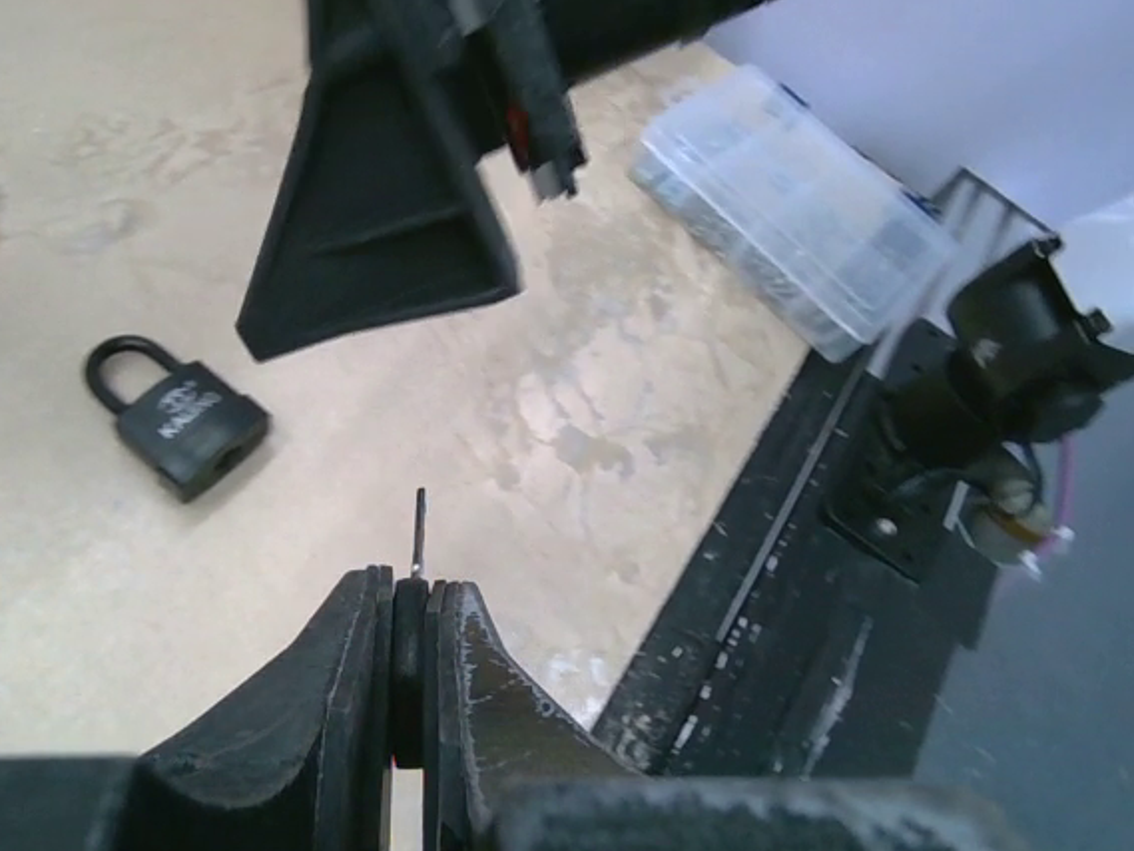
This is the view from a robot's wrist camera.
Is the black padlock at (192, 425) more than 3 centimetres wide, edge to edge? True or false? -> true
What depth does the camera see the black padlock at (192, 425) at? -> ~39.3 centimetres
